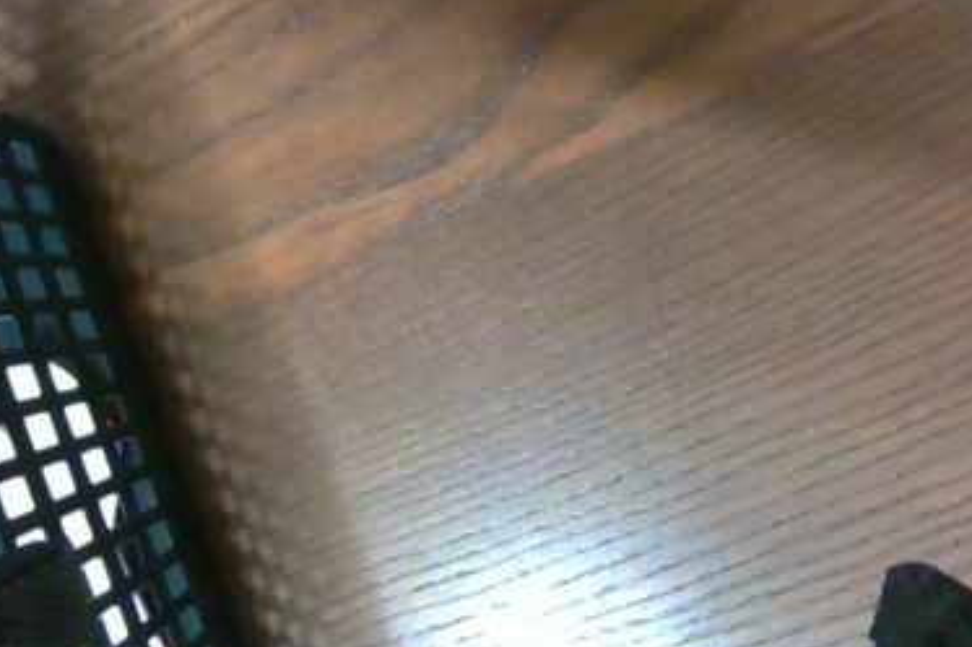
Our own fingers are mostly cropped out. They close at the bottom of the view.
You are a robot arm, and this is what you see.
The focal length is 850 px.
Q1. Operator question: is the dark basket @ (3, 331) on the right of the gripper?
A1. No

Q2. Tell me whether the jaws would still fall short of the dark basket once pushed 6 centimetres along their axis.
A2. Yes

